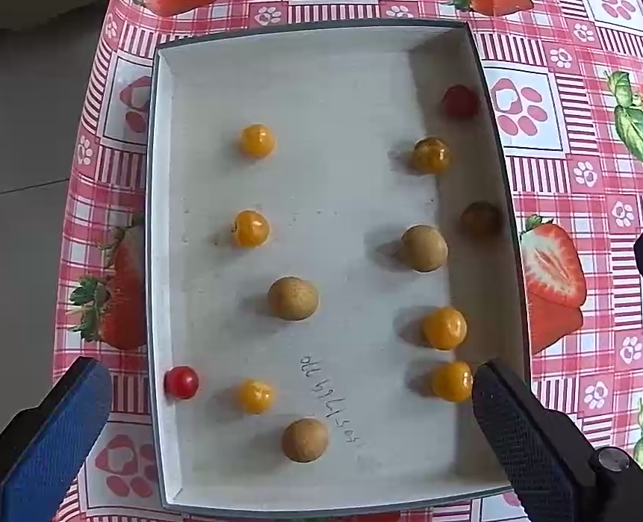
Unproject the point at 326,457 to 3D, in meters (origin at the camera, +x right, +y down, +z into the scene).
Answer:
(0.004, 0.118, 0.259)

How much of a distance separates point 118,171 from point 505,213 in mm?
244

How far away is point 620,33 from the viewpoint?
29.7cm

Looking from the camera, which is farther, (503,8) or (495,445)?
(503,8)

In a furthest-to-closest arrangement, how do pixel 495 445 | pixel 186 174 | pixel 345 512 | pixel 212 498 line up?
pixel 186 174 → pixel 212 498 → pixel 345 512 → pixel 495 445

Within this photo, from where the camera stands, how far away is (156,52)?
264mm

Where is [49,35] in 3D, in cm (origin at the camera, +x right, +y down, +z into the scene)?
(-70.3, -58.1, 94.0)

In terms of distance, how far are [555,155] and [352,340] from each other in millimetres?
187

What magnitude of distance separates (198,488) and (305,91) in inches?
10.51

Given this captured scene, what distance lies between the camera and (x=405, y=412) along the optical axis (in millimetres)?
262

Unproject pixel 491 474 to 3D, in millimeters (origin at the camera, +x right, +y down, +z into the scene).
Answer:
(103, 129, 243)

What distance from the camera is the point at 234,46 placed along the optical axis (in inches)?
10.85

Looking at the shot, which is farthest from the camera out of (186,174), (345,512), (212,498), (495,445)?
(186,174)

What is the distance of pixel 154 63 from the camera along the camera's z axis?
26.2 cm

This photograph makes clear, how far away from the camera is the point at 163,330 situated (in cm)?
26.0

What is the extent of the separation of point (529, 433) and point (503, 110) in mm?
261

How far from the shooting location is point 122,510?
254mm

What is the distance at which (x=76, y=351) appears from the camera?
0.246 meters

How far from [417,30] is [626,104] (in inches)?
7.04

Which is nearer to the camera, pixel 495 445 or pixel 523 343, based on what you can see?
pixel 495 445

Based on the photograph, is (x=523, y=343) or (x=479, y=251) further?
(x=479, y=251)

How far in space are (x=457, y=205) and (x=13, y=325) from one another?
96.1 cm

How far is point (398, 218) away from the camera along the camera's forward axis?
278 mm
